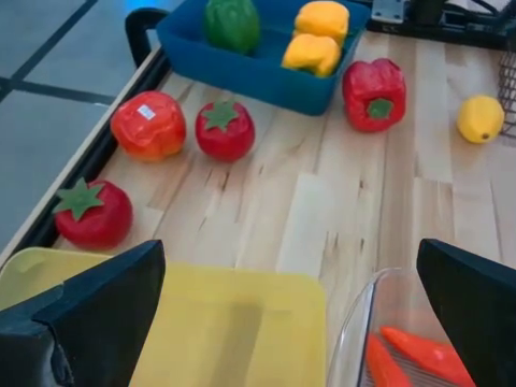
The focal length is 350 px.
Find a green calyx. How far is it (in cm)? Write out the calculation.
Location: (77, 198)
Edges: (57, 212), (99, 185)
Size in the image = √((99 − 57)² + (212 − 185)²) = 50 px
Physical size ≈ 4.2 cm
Depth = focal length × physical size ÷ size in the image = 350 × 4.2 ÷ 50 = 29.4 cm
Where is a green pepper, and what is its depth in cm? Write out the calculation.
Location: (230, 17)
Edges: (204, 27), (259, 27)
Size in the image = 259 − 204 = 55 px
Physical size ≈ 7.7 cm
Depth = focal length × physical size ÷ size in the image = 350 × 7.7 ÷ 55 = 49.0 cm
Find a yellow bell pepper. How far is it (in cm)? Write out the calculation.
Location: (314, 52)
Edges: (288, 47), (338, 60)
Size in the image = √((338 − 288)² + (60 − 47)²) = 52 px
Physical size ≈ 6.5 cm
Depth = focal length × physical size ÷ size in the image = 350 × 6.5 ÷ 52 = 43.8 cm
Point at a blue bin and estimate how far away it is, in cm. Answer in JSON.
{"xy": [252, 75], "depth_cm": 43.9}
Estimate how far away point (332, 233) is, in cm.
36.6
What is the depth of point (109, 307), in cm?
7.6
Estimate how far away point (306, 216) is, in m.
0.38
